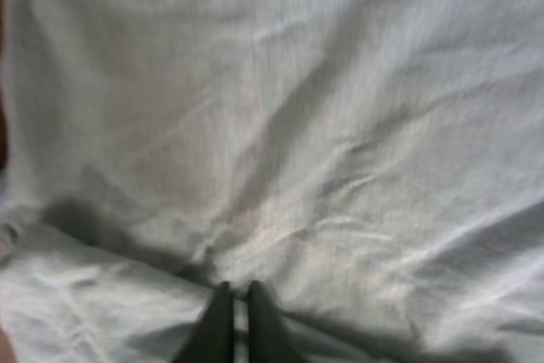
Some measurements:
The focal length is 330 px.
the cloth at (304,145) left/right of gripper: Right.
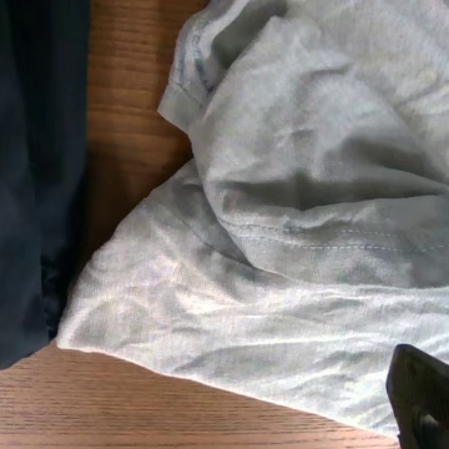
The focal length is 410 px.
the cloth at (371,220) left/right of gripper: Right.
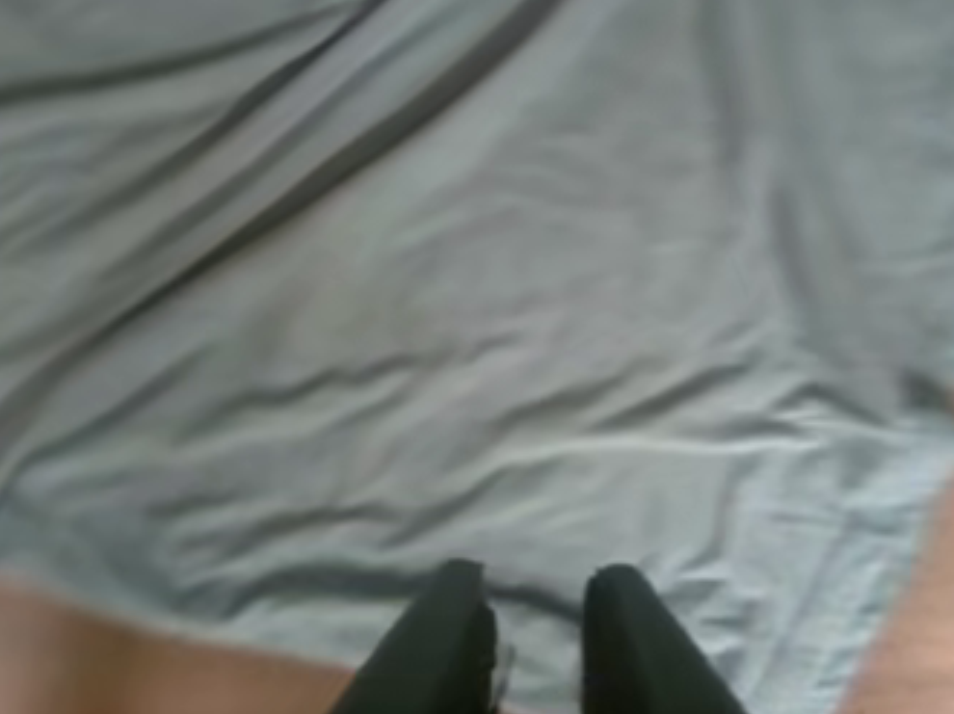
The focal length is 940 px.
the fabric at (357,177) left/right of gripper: Left.
